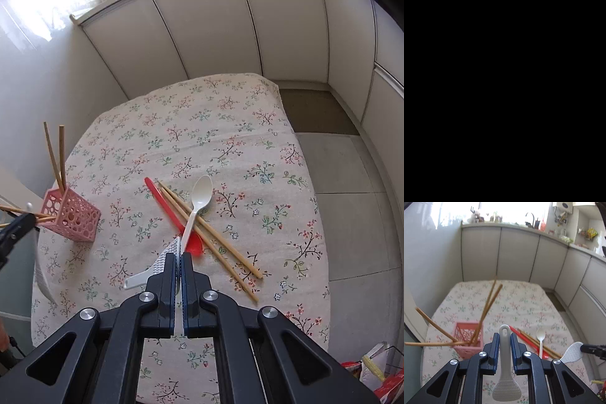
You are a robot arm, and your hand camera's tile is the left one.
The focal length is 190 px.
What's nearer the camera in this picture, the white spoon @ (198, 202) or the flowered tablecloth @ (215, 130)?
The white spoon

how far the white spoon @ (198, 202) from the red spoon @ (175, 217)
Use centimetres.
4.3 cm

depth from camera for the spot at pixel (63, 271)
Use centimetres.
29.8 cm

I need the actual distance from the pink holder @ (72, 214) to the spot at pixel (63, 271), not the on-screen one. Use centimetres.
14.0 cm

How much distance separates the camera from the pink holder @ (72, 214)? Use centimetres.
27.2 cm

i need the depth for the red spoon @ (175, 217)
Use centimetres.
29.2 cm

